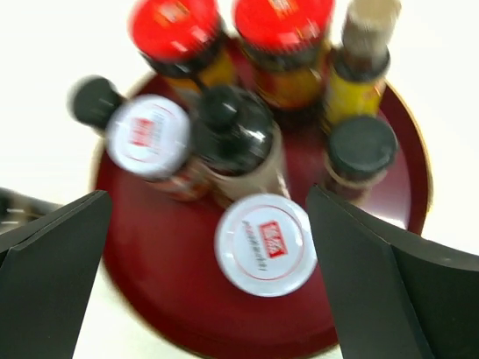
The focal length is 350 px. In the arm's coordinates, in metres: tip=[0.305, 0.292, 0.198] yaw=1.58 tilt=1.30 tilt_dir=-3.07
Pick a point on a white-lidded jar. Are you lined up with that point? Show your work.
White-lidded jar: at (265, 249)
Going straight down, the gripper lands at: (241, 230)
Error right in the image ≈ 0.014 m
Error up in the image ≈ -0.011 m
Image right, in the arm's axes = (cos(yaw), sin(yaw)) = (cos(1.58), sin(1.58)) = (-0.009, 1.000)
Image up, in the arm's axes = (-sin(yaw), cos(yaw)) = (-1.000, -0.009)
Move = error right × image right + error up × image up = 0.014 × (-0.009, 1.000) + (-0.011) × (-1.000, -0.009) = (0.011, 0.014) m
Target = tip + move = (0.305, 0.292) + (0.011, 0.014) = (0.316, 0.306) m
Length of the move = √(0.011² + 0.014²) = 0.018 m
Lined up (within 0.02 m)? 0.018 < 0.02, so yes
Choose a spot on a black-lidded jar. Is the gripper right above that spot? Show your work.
Black-lidded jar: at (362, 146)
Going straight down, the gripper lands at: (241, 230)
Error right in the image ≈ 0.078 m
Error up in the image ≈ 0.043 m
Image right, in the arm's axes = (cos(yaw), sin(yaw)) = (cos(1.58), sin(1.58)) = (-0.009, 1.000)
Image up, in the arm's axes = (-sin(yaw), cos(yaw)) = (-1.000, -0.009)
Move = error right × image right + error up × image up = 0.078 × (-0.009, 1.000) + 0.043 × (-1.000, -0.009) = (-0.044, 0.078) m
Target = tip + move = (0.305, 0.292) + (-0.044, 0.078) = (0.261, 0.370) m
Length of the move = √((-0.044)² + 0.078²) = 0.090 m
Lined up (within 0.02 m)? 0.090 ≥ 0.02, so no
